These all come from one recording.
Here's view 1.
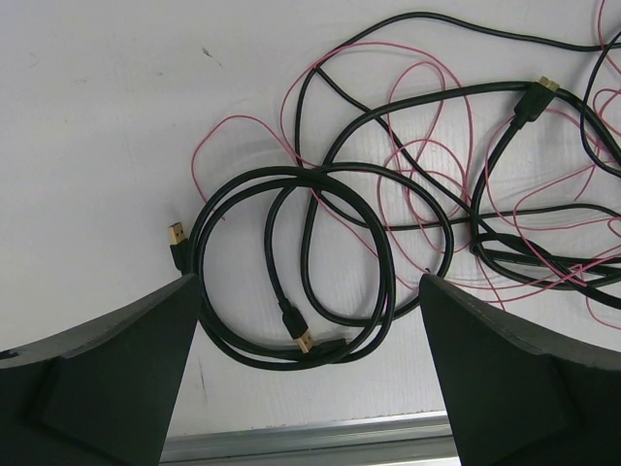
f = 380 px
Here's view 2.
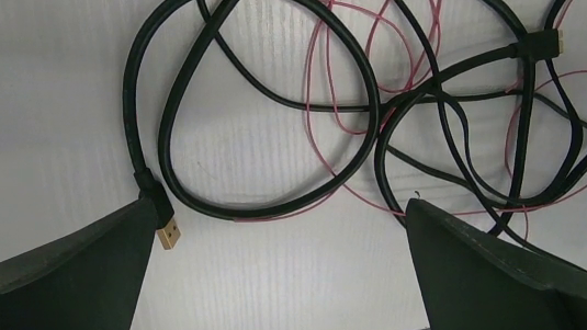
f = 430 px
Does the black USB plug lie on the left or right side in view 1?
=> Right
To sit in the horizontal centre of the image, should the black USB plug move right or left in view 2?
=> Right
